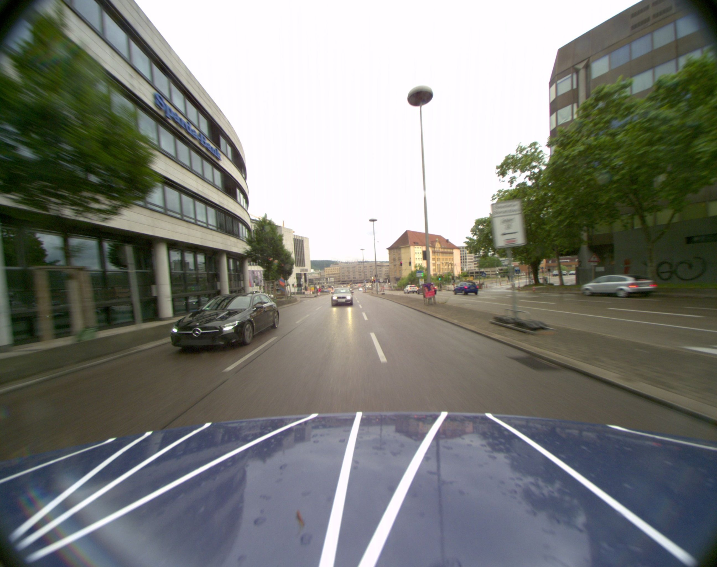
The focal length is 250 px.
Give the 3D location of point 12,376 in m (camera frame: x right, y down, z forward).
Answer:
(-6.02, 1.55, 4.36)

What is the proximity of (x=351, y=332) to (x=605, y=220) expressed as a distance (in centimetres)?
2973

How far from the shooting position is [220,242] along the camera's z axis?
830 inches

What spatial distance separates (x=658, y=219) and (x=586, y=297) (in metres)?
17.4

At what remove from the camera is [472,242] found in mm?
37460

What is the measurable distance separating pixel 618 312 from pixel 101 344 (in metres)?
17.9

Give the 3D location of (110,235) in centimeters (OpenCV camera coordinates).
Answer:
(-1260, -257, 1270)

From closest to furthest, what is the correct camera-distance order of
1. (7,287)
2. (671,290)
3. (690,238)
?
1. (7,287)
2. (671,290)
3. (690,238)

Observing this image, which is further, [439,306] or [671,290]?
[671,290]

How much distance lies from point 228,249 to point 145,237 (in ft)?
27.7

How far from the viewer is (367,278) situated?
242 feet

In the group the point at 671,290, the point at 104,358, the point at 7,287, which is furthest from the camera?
the point at 671,290

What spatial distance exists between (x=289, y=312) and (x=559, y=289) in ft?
88.0

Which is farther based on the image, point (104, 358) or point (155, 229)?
point (155, 229)

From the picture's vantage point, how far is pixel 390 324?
10.5 metres

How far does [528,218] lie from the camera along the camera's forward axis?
2413 cm

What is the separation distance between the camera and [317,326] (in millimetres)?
10227

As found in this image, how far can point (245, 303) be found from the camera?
8308 mm

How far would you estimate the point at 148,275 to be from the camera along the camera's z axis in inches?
598

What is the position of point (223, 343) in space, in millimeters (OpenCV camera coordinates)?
(-3364, 1410, 6200)

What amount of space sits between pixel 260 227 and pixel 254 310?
14390 millimetres

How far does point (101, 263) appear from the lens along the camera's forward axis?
12440mm

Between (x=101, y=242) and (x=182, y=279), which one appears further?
(x=182, y=279)
